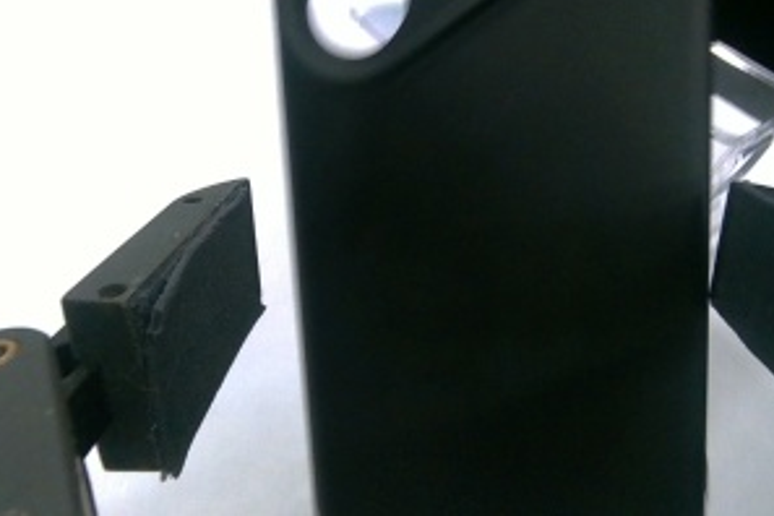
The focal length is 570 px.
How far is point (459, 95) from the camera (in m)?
0.095
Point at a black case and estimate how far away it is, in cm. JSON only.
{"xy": [499, 144], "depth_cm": 9.6}
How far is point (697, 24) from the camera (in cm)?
9.7
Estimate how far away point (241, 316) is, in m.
0.091
